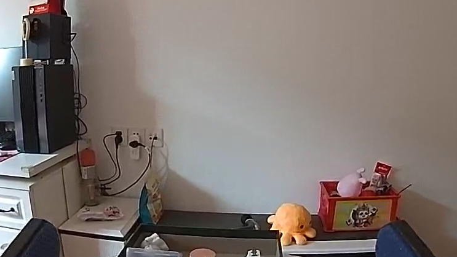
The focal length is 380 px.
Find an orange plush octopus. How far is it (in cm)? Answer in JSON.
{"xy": [291, 222], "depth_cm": 138.9}
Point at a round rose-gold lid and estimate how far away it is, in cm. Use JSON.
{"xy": [202, 255], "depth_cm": 60.4}
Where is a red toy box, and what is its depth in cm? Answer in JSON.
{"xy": [357, 215], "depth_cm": 144.1}
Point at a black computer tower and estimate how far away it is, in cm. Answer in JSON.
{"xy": [42, 107], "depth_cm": 140.0}
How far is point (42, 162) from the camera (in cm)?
131.6
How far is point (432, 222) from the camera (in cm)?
161.3
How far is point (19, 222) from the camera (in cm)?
124.4
